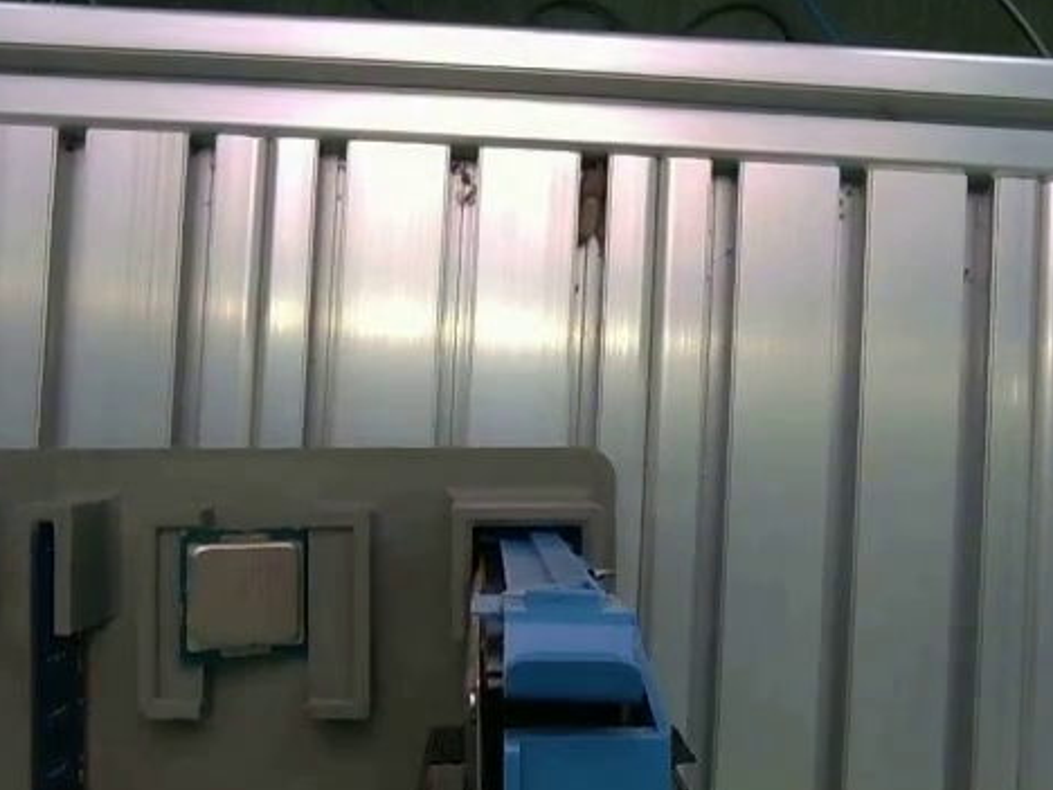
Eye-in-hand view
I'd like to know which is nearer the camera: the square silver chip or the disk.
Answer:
The disk
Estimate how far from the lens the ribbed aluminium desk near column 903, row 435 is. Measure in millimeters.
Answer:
274 millimetres
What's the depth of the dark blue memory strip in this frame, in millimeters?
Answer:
247 millimetres
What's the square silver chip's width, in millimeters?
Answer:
32 millimetres
